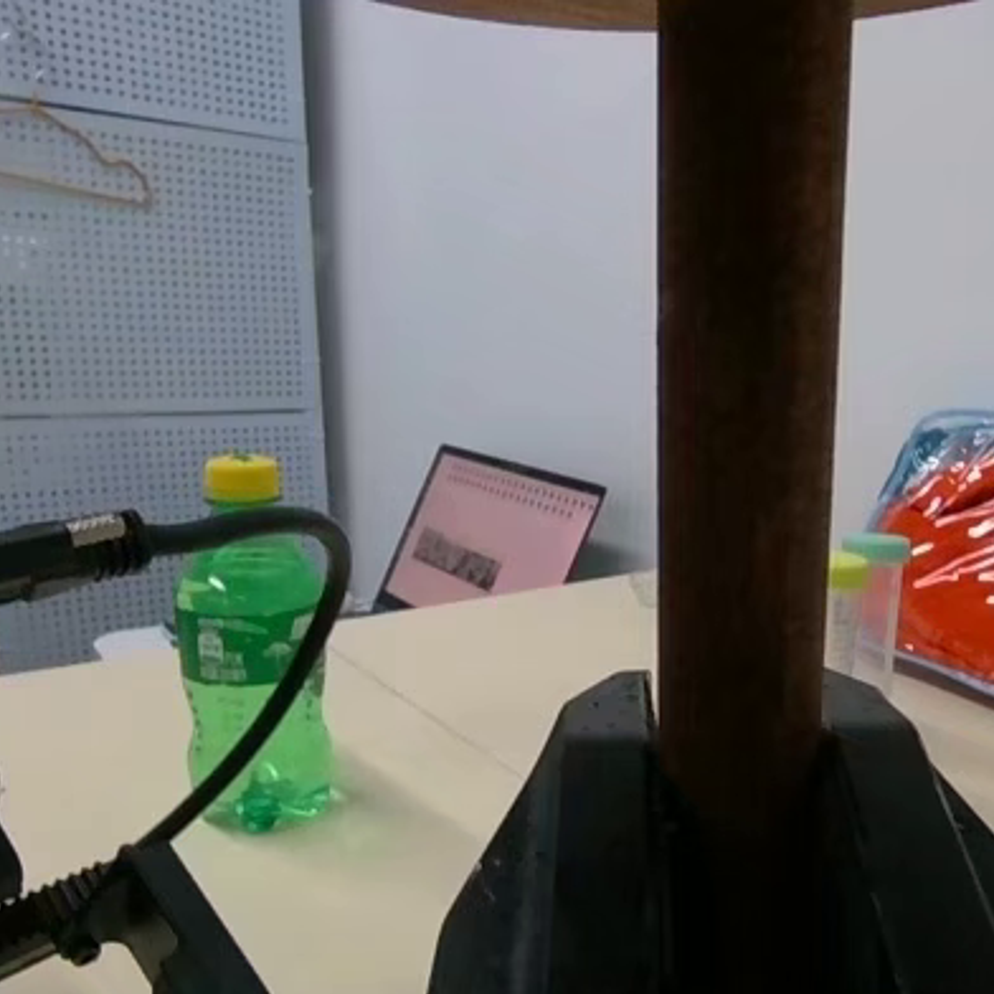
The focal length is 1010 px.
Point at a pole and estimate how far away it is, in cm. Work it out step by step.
Pixel: (751, 69)
Opposite edges: (660, 608), (822, 608)
Size in the image = 822 - 660 = 162 px
Actual size ≈ 1.1 cm
Depth = focal length * actual size / size in the image = 1010 * 1.1 / 162 = 6.9 cm
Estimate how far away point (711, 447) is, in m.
0.068
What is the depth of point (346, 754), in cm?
52.8
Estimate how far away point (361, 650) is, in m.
0.683
